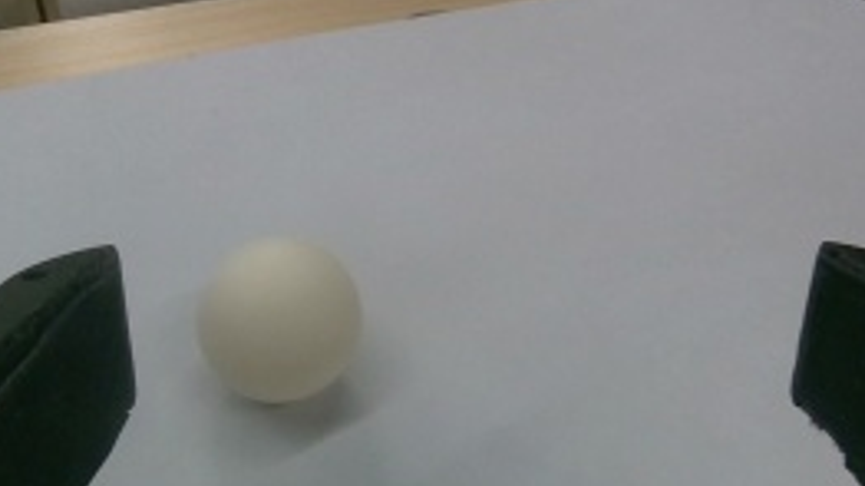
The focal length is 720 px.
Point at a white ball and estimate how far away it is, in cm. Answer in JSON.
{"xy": [278, 305], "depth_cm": 16.2}
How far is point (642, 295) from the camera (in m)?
0.223
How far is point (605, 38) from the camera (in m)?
0.362
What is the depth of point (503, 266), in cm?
22.8
